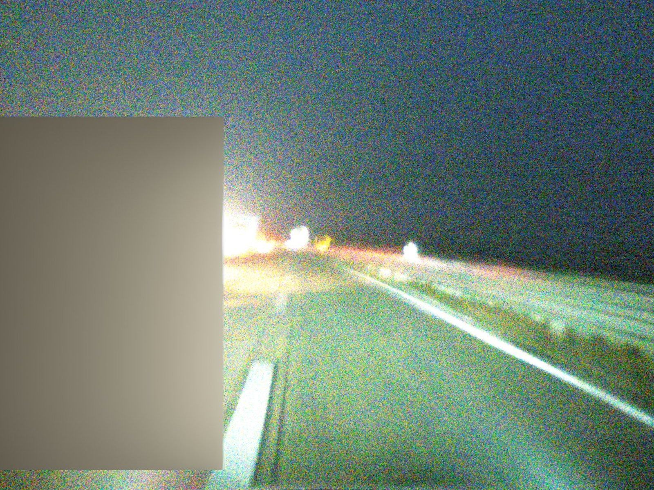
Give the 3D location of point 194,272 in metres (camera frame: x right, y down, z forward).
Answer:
(-2.67, 0.53, 13.22)

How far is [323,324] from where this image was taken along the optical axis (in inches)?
473

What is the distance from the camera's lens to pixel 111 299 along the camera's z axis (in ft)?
31.8

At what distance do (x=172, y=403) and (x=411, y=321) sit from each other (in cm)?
748

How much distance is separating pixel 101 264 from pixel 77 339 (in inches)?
44.5

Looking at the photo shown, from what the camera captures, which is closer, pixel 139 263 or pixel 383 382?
pixel 383 382

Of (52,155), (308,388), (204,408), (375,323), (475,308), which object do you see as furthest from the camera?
(52,155)

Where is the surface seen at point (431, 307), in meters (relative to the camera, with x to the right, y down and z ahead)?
(2.54, 1.44, 16.11)

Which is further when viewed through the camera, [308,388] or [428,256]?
[428,256]

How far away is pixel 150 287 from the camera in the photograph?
9868 mm

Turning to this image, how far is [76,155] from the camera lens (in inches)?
1824

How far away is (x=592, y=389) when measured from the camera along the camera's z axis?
725cm

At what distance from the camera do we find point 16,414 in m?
5.74

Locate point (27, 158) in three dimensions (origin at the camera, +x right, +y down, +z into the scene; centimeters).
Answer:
(-2105, -581, 4605)

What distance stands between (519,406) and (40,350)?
6398mm

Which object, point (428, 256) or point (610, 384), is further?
point (428, 256)

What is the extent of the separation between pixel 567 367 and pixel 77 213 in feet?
23.3

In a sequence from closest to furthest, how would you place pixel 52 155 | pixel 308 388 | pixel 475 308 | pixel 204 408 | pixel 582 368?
1. pixel 204 408
2. pixel 308 388
3. pixel 582 368
4. pixel 475 308
5. pixel 52 155

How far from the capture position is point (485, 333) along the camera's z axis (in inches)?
455

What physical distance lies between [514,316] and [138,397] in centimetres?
812

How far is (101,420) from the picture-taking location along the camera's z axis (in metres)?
5.64

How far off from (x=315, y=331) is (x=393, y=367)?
10.4 ft

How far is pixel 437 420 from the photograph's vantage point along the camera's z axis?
227 inches
